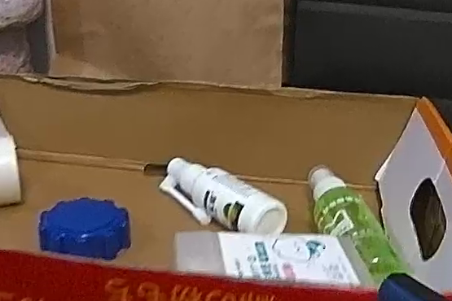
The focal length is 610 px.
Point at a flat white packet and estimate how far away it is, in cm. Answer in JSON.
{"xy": [274, 259], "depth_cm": 25.5}
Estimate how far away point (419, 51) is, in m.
0.407
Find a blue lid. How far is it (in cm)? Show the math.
Position in the image: (85, 229)
Edges: (38, 225), (130, 231)
Size in pixels = √((130 − 38)² + (231 − 225)²) = 92 px
Real size ≈ 5.3 cm
Distance = focal length × real size / size in pixels = 610 × 5.3 / 92 = 35.1 cm
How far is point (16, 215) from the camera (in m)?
0.382
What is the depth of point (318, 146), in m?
0.415
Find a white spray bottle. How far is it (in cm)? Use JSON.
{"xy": [226, 196], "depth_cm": 35.6}
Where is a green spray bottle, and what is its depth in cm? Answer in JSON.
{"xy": [348, 219], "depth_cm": 31.5}
